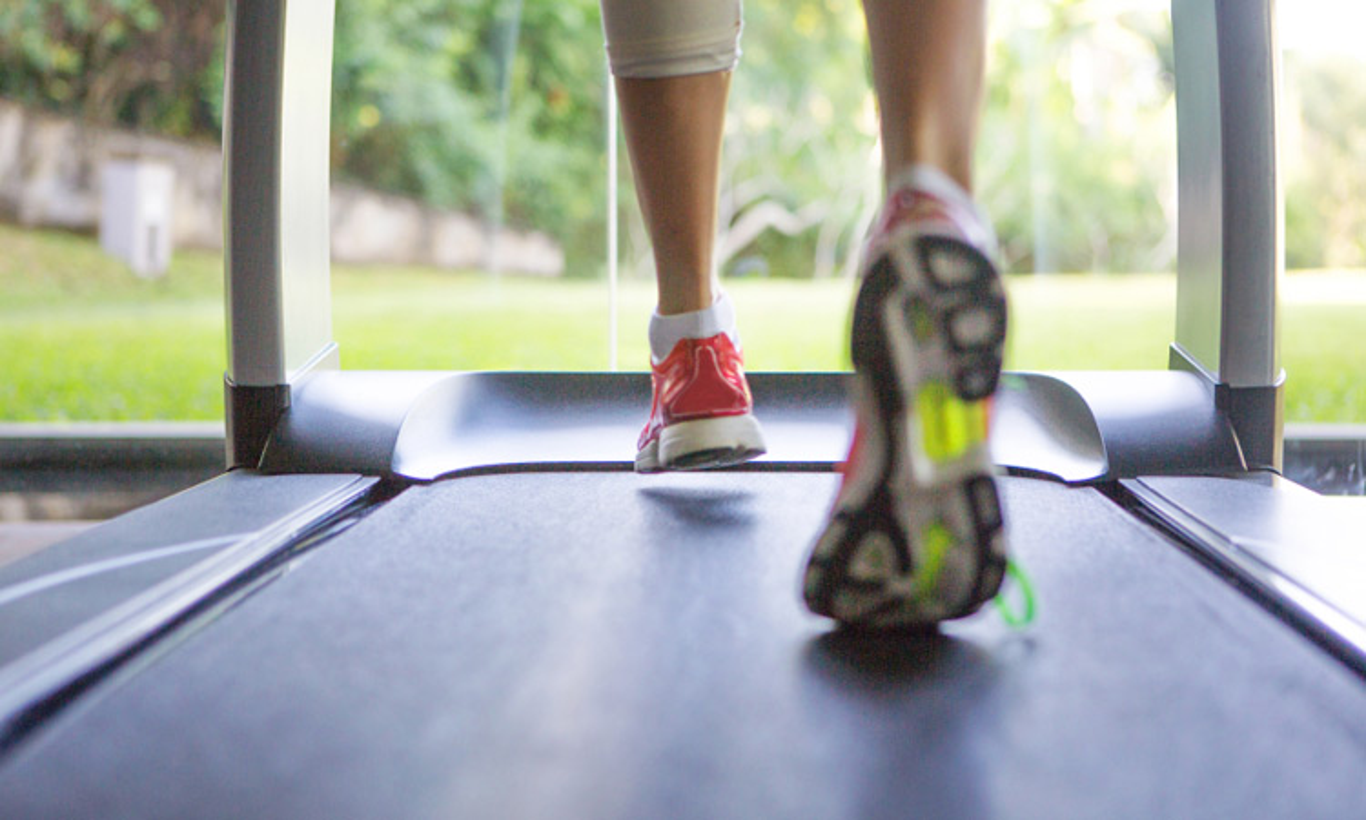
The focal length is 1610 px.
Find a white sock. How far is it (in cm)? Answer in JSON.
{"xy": [693, 327], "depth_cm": 136.6}
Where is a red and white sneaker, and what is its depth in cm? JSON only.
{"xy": [920, 425], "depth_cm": 93.2}
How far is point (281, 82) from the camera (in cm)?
165.2
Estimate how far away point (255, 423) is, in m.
1.612
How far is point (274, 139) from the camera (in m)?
1.651
